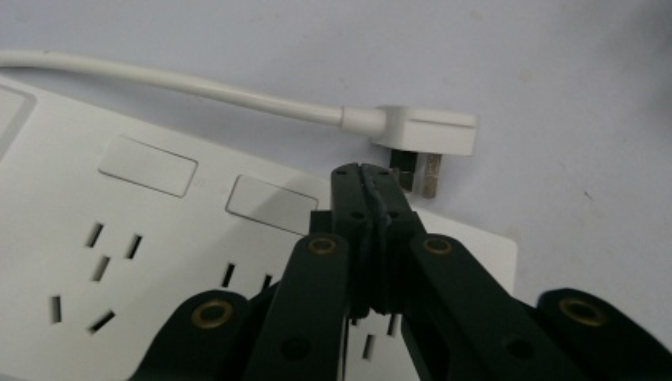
> Give the depth of pixel (24,337) relative to the camera. In m, please. Tell me briefly.
About 0.100m from the camera.
> How far is pixel (333,65) from me, looking through this camera in m? Tell me briefly.
It's roughly 0.166m from the lens.
> Could you check if pixel (625,210) is closer to the camera than 0.07m? True or false?
false
> distance from camera to pixel (21,362) in m? Tell me briefly.
0.098m or so.
> Compared with pixel (408,216), is pixel (221,175) farther from the camera? True or false?
true
> What distance separates pixel (236,99) from the camera in m? Tell me briefly.
Roughly 0.129m.
> Estimate how far pixel (625,210) lies from pixel (21,362) in the physical scene. In m, please. Tell me briefly.
They're about 0.249m apart.
